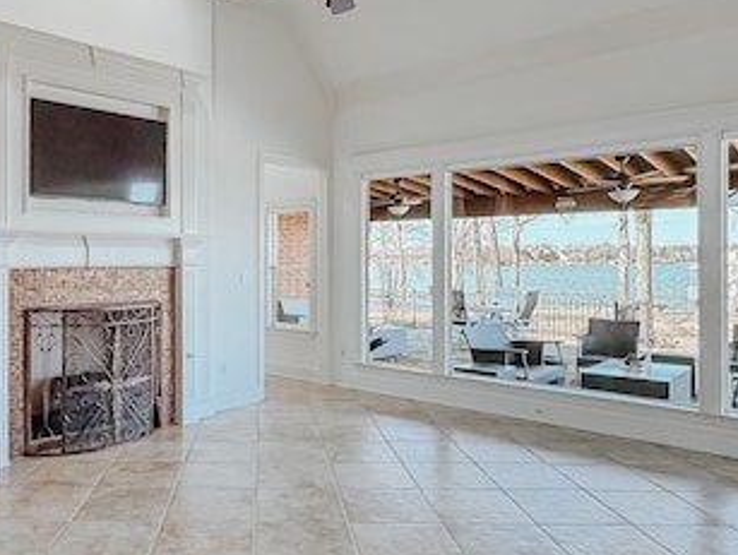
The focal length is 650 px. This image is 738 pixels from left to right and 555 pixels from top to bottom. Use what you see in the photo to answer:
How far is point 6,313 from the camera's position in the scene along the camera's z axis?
424cm

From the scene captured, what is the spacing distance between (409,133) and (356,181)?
0.81 meters

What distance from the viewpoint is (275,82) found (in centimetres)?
674

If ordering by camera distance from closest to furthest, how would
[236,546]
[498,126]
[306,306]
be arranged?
[236,546]
[498,126]
[306,306]

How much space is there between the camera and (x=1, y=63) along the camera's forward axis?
4.16 meters

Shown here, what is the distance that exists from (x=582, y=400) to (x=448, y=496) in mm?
2335

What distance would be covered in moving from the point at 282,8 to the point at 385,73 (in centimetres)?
130

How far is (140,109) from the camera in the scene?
17.2 feet

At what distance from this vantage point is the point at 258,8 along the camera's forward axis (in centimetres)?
645

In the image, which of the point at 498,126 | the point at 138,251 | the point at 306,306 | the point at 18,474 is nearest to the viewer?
the point at 18,474

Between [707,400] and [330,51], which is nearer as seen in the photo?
[707,400]

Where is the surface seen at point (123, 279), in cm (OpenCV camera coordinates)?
(-206, 2, 510)

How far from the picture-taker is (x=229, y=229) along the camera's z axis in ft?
20.4

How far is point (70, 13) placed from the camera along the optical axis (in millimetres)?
4705

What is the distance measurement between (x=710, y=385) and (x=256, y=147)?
4412 millimetres

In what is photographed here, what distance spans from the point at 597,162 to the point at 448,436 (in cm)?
288

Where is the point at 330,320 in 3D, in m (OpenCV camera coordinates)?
(-0.52, 0.50, 7.68)

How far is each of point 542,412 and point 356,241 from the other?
2.62 metres

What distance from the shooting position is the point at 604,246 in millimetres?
6537

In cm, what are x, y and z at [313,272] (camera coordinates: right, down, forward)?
(-73, -7, 781)

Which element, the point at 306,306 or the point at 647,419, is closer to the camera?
the point at 647,419

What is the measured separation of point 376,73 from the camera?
280 inches

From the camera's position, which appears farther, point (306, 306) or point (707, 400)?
point (306, 306)
